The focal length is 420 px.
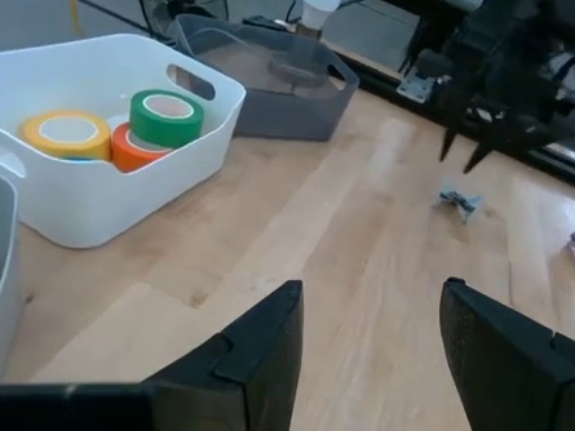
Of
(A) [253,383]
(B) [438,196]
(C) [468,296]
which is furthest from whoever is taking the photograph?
(B) [438,196]

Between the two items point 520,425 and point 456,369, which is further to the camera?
point 456,369

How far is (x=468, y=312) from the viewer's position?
83mm

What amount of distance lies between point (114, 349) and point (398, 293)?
0.216 metres

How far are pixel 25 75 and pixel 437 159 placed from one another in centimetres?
46.8

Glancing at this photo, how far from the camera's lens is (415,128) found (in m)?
0.626

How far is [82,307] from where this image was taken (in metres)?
0.270

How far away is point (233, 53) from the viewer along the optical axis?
0.619 m

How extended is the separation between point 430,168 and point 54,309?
446 mm

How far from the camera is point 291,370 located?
3.44 inches

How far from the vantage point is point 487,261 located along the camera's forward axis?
413 millimetres

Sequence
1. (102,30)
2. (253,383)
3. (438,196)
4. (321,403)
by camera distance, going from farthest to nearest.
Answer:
1. (102,30)
2. (438,196)
3. (321,403)
4. (253,383)

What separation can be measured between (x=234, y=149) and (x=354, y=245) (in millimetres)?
170

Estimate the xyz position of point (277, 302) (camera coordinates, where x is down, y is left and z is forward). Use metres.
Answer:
(0.019, 0.002, 0.091)

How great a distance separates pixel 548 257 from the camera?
45.0 cm

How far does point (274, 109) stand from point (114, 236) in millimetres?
223

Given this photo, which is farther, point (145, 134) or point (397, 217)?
point (397, 217)

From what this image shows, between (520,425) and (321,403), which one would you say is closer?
(520,425)

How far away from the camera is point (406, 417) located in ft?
0.855

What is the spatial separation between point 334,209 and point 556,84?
0.751 feet

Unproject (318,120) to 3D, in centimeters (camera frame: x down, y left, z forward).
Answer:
(-11.1, -3.7, 49.0)

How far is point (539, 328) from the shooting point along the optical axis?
72mm

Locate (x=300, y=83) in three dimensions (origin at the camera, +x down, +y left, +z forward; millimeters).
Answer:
(-195, -20, 618)
